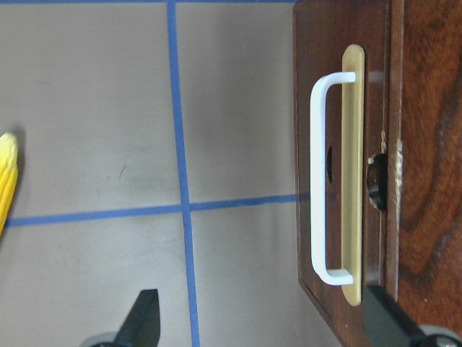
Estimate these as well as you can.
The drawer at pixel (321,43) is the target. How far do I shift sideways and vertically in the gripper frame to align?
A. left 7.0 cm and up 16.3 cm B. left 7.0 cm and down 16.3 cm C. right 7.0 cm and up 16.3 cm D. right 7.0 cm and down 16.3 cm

C

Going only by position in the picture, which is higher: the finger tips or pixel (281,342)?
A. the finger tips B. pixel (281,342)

A

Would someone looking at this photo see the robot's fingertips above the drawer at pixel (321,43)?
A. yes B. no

B

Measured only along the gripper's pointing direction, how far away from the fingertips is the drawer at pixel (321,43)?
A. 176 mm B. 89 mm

A

